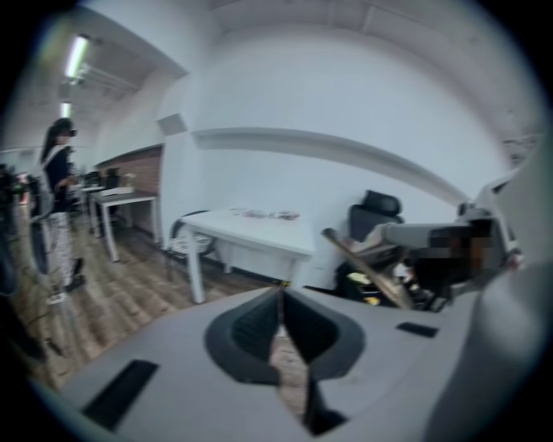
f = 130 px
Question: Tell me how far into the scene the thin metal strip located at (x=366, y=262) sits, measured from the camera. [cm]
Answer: 16.1

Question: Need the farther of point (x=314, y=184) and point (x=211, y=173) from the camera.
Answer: point (x=211, y=173)

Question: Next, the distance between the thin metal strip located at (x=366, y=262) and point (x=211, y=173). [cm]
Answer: 147.9

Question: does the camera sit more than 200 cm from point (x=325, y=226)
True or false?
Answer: false

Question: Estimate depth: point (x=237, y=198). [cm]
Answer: 124.8

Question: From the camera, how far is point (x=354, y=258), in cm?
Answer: 17.0

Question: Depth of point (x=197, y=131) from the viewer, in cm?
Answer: 102.9

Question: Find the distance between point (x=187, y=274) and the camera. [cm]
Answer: 120.7

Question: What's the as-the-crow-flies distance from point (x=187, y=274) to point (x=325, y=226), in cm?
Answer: 153.1

